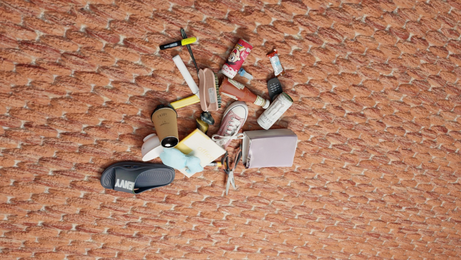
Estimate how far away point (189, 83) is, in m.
1.123
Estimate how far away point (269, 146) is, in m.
1.231
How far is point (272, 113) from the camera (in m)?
1.199
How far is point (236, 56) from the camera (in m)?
1.111
